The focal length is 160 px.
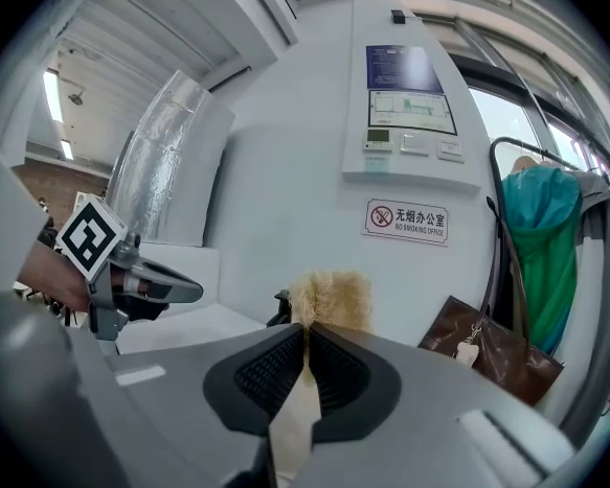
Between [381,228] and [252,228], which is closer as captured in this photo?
[381,228]

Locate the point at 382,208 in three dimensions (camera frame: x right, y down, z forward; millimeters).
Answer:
(232, -108, 440)

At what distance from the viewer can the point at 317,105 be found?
55.8 cm

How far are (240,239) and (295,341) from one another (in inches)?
23.31

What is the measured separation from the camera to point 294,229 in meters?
0.538

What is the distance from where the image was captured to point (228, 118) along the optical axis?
0.614 m

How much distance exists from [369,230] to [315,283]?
386 millimetres

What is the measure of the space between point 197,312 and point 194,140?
0.679 meters

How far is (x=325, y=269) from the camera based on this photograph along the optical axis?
1.581 feet

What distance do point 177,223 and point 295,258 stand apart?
47.7 centimetres

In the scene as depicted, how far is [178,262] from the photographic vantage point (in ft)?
1.567

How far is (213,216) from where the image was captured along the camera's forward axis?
2.285 feet

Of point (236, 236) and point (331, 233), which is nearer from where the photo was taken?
point (331, 233)

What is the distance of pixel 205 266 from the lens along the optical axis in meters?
0.582

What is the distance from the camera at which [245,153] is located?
0.675 m

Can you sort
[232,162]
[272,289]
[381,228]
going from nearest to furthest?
[381,228]
[272,289]
[232,162]

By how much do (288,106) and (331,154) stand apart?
1.303ft

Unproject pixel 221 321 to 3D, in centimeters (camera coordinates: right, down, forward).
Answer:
(-29.5, 27.1, 48.6)

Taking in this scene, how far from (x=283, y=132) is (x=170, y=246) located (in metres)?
0.637

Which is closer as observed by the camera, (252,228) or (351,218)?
(351,218)

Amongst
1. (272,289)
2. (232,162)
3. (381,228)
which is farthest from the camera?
(232,162)

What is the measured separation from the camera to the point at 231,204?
661 millimetres

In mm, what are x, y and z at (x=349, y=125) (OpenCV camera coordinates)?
(152, -407, 458)
